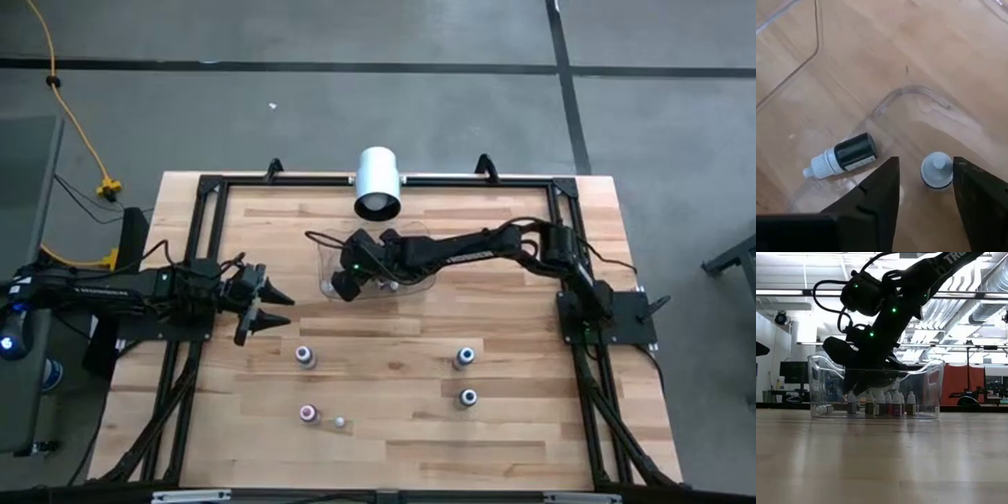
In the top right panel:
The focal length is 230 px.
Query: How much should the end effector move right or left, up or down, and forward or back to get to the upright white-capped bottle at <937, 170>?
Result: Right 0.5 centimetres / down 0.5 centimetres / forward 0.4 centimetres
